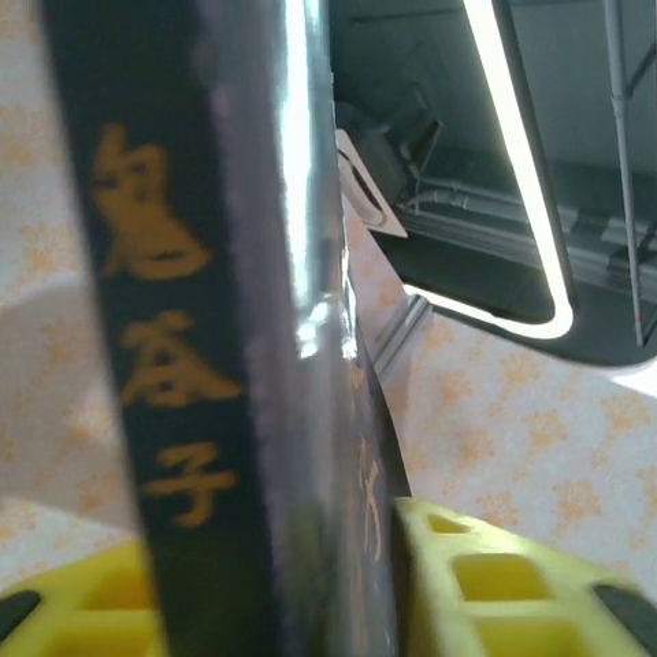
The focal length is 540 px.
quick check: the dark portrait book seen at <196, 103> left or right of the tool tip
Left
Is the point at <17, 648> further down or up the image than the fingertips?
Down
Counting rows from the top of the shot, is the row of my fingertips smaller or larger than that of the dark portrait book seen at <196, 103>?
Larger
